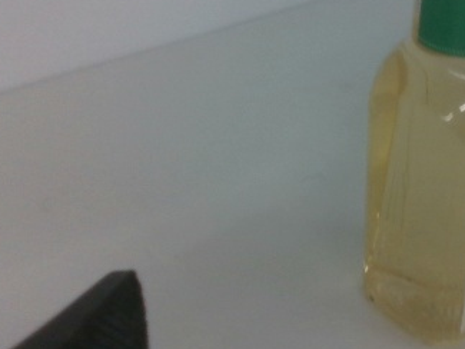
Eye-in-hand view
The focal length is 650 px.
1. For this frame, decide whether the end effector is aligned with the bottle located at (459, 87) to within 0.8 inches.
No.
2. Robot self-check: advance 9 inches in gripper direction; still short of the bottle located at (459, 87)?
No.
